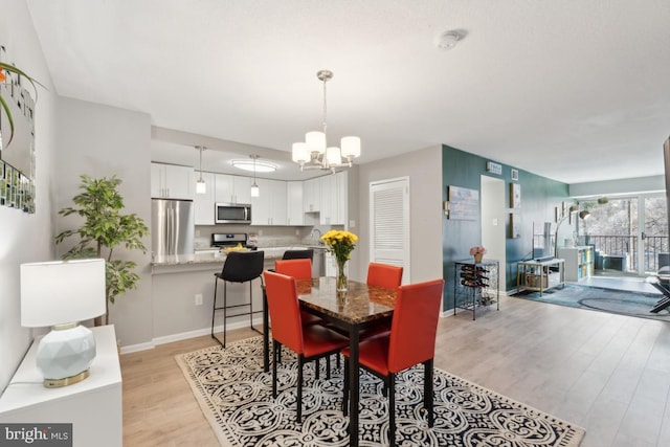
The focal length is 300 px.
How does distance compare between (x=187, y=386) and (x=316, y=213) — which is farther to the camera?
(x=316, y=213)

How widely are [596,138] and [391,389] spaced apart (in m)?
4.45

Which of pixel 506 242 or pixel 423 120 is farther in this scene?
pixel 506 242

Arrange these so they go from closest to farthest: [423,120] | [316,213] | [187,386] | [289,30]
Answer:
[289,30]
[187,386]
[423,120]
[316,213]

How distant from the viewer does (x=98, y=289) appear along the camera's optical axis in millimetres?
1369

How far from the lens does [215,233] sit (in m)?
6.05

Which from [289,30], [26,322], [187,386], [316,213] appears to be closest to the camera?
[26,322]

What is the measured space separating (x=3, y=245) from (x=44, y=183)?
3.79 ft

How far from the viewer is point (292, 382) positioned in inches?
95.0

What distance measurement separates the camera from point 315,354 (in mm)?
1932

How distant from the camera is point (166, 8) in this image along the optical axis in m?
1.62

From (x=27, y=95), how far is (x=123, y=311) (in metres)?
2.15

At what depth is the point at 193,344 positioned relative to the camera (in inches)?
127

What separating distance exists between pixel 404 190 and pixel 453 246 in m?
1.13

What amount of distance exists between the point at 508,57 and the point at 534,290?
5.13 m

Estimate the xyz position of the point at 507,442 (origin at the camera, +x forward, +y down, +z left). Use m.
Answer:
(1.75, 1.30, -1.02)

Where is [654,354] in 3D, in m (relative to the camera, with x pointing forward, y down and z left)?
(2.94, 1.30, -3.18)

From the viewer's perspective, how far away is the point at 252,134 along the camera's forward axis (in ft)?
12.3

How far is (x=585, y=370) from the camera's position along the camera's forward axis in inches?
104

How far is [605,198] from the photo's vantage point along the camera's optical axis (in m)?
7.14

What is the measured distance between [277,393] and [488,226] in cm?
507

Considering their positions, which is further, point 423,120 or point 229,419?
point 423,120

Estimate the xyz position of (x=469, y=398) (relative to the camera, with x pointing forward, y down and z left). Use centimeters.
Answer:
(219, 129, -99)
